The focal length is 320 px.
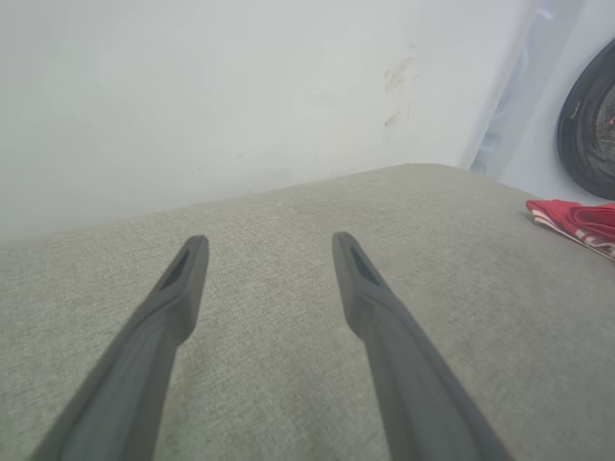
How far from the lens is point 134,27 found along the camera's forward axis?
32.7 cm

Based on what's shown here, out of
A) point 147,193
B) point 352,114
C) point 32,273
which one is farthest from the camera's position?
point 352,114

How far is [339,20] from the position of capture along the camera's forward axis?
0.491m

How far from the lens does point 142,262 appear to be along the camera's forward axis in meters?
0.208

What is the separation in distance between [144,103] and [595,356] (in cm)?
47.8

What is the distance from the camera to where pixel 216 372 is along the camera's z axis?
147 millimetres

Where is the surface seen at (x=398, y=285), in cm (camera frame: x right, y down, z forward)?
(6.2, 3.8, 22.0)

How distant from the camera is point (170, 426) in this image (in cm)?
12.3

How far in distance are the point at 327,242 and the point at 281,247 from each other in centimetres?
3.8

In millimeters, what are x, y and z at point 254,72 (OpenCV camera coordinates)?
(-78, -230, 442)

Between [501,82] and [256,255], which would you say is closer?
[256,255]

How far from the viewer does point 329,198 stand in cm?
34.7

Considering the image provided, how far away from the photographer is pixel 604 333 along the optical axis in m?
0.215

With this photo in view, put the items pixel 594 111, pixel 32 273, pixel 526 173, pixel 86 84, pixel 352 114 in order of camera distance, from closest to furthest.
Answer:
pixel 32 273
pixel 86 84
pixel 352 114
pixel 594 111
pixel 526 173

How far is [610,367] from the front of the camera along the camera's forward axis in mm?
189

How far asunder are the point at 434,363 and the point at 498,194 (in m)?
0.434

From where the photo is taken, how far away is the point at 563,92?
844 millimetres

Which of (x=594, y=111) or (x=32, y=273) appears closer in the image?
(x=32, y=273)

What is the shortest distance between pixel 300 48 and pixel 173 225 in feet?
1.188

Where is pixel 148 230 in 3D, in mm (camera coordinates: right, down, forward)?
(-130, 0, 248)

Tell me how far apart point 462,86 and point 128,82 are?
76.5 centimetres

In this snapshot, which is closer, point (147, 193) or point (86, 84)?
point (86, 84)

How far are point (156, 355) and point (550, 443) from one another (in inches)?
6.93
